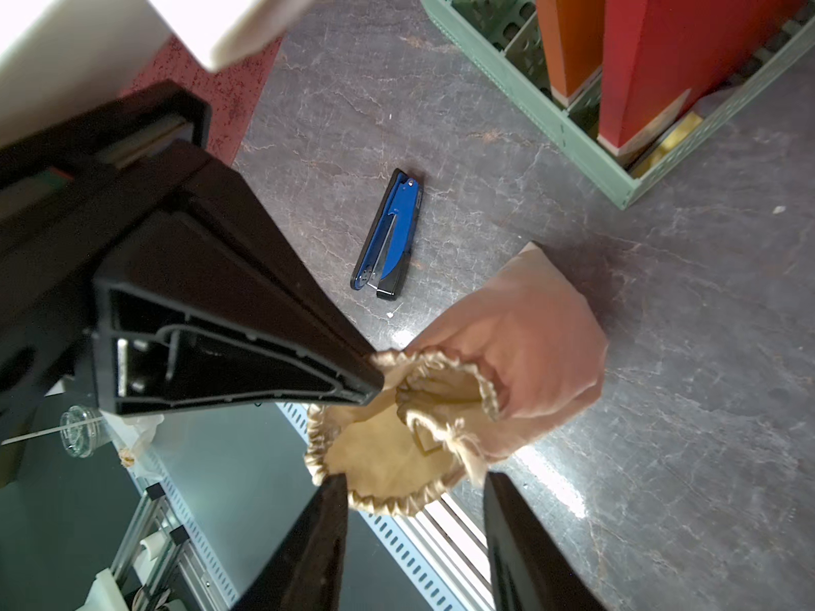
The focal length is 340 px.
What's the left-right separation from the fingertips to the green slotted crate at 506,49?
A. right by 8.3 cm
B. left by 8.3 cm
A.
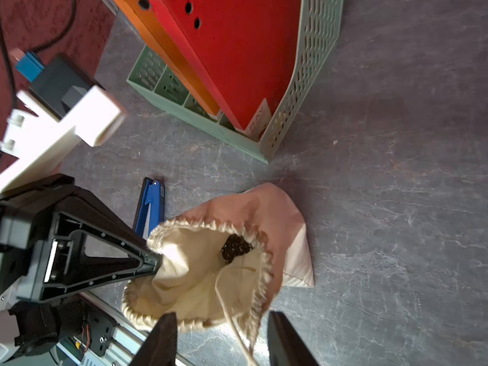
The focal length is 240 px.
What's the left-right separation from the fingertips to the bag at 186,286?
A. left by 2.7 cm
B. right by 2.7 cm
A.
